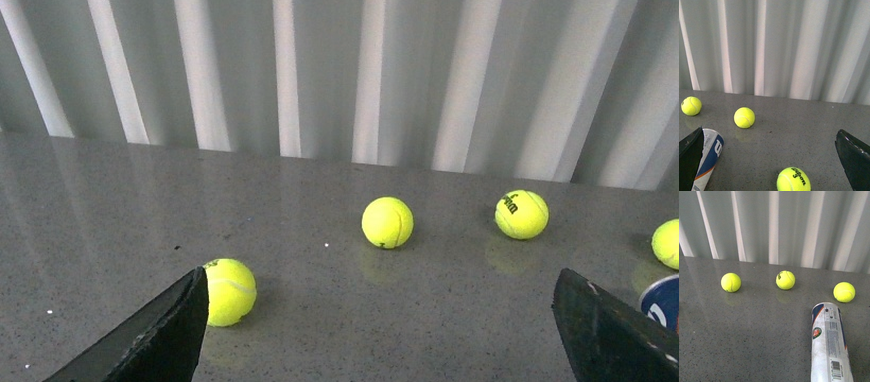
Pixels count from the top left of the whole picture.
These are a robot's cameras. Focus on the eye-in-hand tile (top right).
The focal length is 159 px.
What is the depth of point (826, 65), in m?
0.640
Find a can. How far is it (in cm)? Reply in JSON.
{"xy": [708, 158], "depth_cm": 33.8}
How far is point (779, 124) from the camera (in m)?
0.543
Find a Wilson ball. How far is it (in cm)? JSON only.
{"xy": [793, 180], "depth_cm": 29.6}
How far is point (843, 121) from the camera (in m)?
0.568
